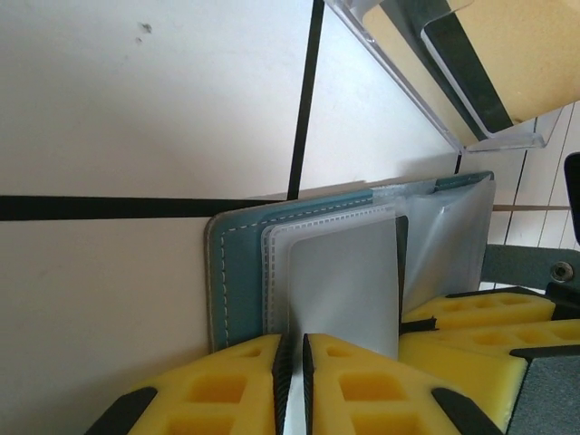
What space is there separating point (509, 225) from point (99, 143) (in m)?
0.249

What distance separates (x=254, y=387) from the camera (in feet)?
0.210

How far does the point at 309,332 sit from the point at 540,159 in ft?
0.796

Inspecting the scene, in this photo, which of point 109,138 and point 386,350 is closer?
point 109,138

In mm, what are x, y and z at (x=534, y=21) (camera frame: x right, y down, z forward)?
(66, -53, 95)

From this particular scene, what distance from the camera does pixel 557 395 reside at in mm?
98

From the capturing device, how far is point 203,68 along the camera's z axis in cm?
7.0

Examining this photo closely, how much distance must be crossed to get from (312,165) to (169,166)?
0.040 metres

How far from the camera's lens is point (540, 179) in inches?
10.38

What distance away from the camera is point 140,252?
0.069 m

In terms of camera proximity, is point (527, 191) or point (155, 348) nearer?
point (155, 348)

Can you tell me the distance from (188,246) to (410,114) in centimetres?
9.0

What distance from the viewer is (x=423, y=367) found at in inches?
4.67

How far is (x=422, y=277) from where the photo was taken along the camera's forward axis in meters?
0.142

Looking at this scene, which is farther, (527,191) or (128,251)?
(527,191)

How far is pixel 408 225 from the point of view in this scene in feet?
0.418

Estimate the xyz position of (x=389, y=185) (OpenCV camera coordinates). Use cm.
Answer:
(3.4, -1.2, 12.1)

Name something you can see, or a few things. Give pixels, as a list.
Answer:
- clear tray [494,143]
